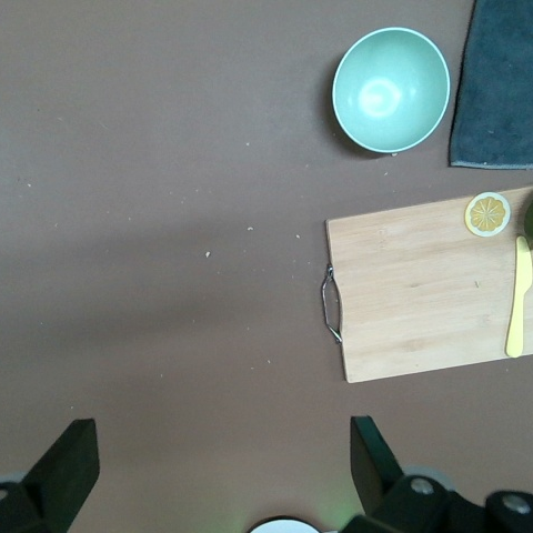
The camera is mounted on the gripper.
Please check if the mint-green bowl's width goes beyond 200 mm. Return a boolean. false
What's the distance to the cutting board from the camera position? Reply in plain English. The cutting board sits 579 mm from the camera.
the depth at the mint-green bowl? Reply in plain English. From where the picture was taken, the mint-green bowl is about 521 mm away.
